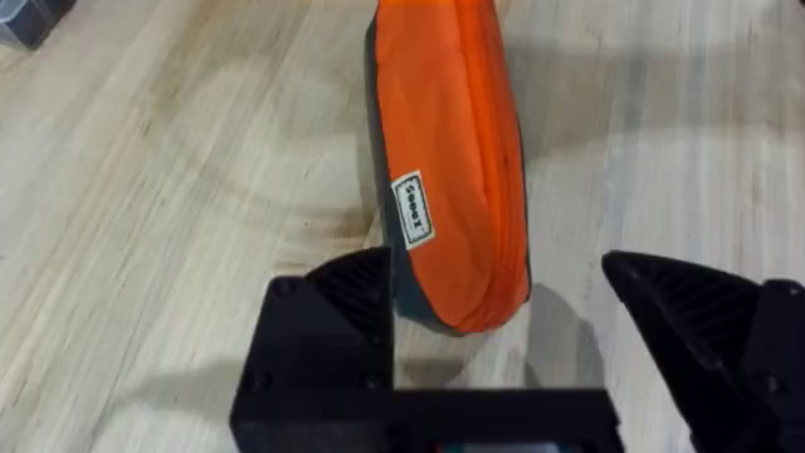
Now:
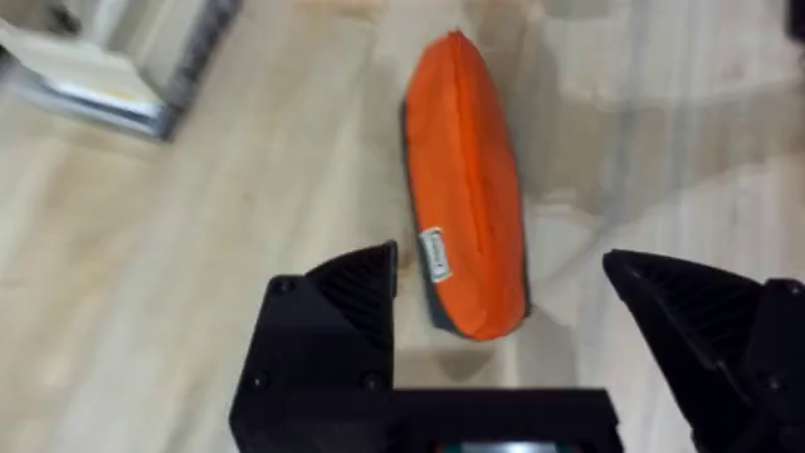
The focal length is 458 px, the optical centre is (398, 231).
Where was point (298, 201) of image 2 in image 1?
[221, 140]
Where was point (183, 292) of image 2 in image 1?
[36, 257]
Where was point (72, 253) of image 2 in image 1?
out of view
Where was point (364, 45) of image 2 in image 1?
out of view
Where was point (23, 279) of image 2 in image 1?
out of view
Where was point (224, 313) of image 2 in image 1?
[99, 289]
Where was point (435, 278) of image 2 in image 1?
[410, 243]
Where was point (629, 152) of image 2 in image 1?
[639, 110]
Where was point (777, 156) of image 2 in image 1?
[797, 126]
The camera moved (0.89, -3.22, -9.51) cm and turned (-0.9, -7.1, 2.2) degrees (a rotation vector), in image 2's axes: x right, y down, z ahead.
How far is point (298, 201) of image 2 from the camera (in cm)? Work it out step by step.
Match in image 1: (221, 140)
Lens distortion: small
With the camera's turn undone = (221, 140) rotated by (0.9, 7.1, -2.2) degrees = (280, 142)
Disparity in y = 142 - 201 = -59 px
Pixels from centre = 142 - 231 = -89 px
Depth = (focal length * move down - pixels from centre * move ahead) / disparity = (458 * (-3.22) - (-89) * (-9.51)) / (-59) = (-1474.76 - 846.39) / (-59) = -2321.15 / (-59) = 39.3 cm
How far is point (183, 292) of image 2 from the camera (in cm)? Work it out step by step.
Match in image 1: (36, 257)
Lens distortion: small
With the camera's turn undone = (36, 257) rotated by (0.9, 7.1, -2.2) degrees = (122, 260)
Disparity in x = 122 - 183 = -61 px
Pixels from centre = 122 - 398 = -276 px
Depth = (focal length * move right - pixels from centre * move ahead) / disparity = (458 * 0.89 - (-276) * (-9.51)) / (-61) = (407.62 - 2624.76) / (-61) = -2217.14 / (-61) = 36.3 cm
